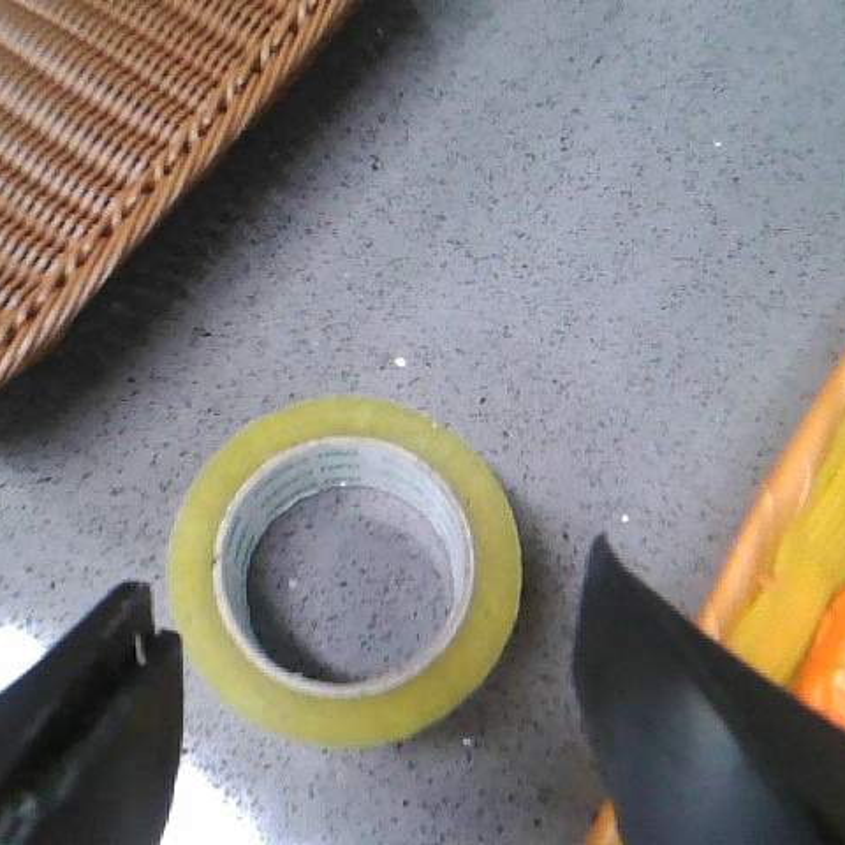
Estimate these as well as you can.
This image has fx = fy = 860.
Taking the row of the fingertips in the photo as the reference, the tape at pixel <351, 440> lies above it.
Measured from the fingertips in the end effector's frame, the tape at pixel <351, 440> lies 0.006 meters left, 0.043 meters down and 0.168 meters forward.
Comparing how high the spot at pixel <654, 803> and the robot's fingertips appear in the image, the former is lower.
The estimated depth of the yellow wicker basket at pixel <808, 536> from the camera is 0.276 meters.
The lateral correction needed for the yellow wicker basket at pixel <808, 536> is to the right.
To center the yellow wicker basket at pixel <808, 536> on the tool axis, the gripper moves 0.139 meters right and 0.066 meters down.
